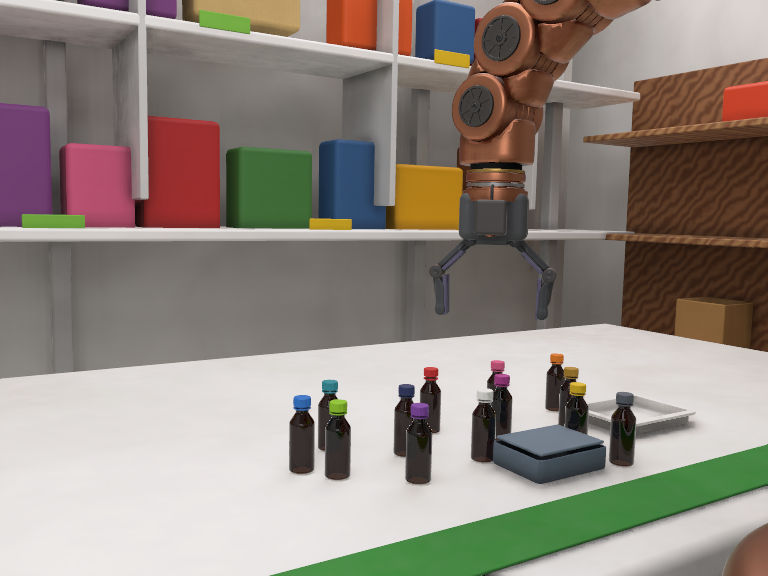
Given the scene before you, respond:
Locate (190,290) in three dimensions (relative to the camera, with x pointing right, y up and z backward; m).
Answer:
(-0.589, -0.008, -2.185)

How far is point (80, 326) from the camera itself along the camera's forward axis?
203.0 cm

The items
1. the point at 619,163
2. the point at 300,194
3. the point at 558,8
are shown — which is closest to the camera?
the point at 558,8

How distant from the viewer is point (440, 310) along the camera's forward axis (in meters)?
0.794

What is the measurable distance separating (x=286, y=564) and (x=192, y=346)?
162.0cm

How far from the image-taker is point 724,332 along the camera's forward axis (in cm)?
230.0

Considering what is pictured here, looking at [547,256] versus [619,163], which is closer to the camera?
[547,256]

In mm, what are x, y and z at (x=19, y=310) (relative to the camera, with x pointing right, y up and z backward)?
(-987, -61, -1945)

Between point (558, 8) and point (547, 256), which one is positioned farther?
point (547, 256)

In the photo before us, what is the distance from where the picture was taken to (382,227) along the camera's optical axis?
2.176 meters

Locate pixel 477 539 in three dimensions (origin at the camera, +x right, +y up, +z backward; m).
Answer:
(0.093, -0.250, -0.713)

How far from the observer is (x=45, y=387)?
1.305m

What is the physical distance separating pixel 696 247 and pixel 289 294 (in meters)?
1.439

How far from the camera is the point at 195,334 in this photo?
2.206m

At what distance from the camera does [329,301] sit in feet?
8.002

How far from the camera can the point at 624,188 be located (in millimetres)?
2968

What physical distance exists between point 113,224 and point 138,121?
26.2 centimetres

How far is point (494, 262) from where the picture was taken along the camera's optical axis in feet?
9.199

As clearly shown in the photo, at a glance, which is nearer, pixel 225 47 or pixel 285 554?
pixel 285 554

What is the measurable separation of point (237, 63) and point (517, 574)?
1.769 m

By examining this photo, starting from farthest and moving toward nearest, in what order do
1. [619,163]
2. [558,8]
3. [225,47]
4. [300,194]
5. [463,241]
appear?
[619,163]
[300,194]
[225,47]
[463,241]
[558,8]

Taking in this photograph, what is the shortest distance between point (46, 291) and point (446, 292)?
154.6 centimetres

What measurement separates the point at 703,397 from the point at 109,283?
1575mm
